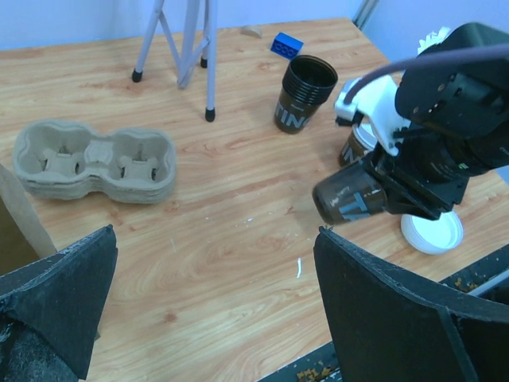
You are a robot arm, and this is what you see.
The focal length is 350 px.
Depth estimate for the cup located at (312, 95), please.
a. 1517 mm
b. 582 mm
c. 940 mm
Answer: b. 582 mm
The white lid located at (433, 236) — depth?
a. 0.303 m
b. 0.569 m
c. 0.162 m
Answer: b. 0.569 m
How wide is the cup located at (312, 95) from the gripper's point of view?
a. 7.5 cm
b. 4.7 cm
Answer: a. 7.5 cm
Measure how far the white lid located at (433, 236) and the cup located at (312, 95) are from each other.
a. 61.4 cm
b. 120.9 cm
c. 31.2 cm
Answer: c. 31.2 cm
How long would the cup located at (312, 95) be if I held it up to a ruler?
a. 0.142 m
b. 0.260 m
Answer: a. 0.142 m
